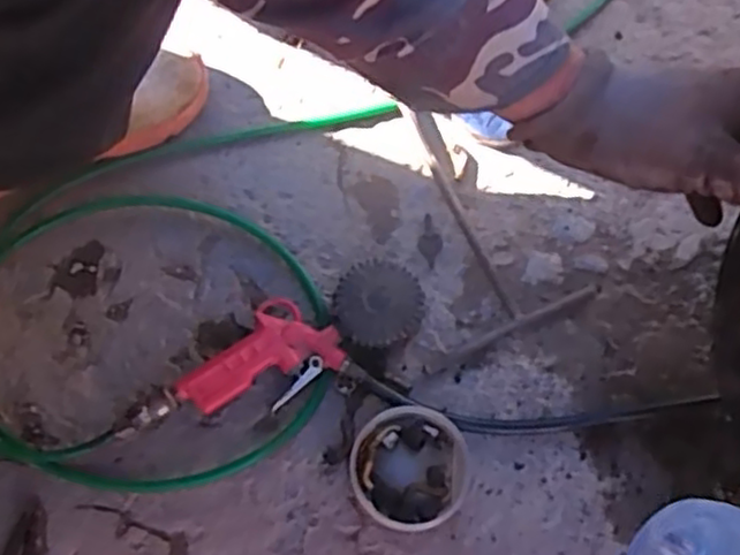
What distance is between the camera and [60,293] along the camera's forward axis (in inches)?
24.88

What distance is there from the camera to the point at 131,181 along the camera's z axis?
0.657 meters

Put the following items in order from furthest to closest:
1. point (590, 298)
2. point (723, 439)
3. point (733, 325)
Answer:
1. point (590, 298)
2. point (723, 439)
3. point (733, 325)

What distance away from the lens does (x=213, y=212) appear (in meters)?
0.650

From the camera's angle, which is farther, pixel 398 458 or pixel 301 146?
pixel 301 146

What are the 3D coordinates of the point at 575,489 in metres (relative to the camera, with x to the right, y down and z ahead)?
(0.155, 0.161, 0.589)

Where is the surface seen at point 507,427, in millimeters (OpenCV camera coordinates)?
(106, 116, 602)

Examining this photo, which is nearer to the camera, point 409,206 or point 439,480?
point 439,480

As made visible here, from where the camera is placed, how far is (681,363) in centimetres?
61.9

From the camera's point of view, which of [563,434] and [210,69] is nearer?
[563,434]

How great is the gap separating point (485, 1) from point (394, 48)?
0.156ft

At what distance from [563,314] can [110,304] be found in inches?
14.43

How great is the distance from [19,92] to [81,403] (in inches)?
9.30

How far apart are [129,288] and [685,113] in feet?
1.456

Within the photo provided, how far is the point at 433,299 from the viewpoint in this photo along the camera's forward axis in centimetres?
63.9

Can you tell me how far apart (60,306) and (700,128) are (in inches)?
19.34

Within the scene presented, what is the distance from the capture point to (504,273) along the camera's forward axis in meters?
0.646

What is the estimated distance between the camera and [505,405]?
1.995 ft

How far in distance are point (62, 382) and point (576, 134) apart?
17.09 inches

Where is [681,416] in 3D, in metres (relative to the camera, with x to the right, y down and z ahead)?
(0.239, 0.106, 0.598)

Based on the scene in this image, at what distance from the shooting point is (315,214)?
2.160 ft

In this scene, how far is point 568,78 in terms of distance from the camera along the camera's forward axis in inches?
14.87

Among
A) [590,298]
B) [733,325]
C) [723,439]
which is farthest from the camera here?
[590,298]
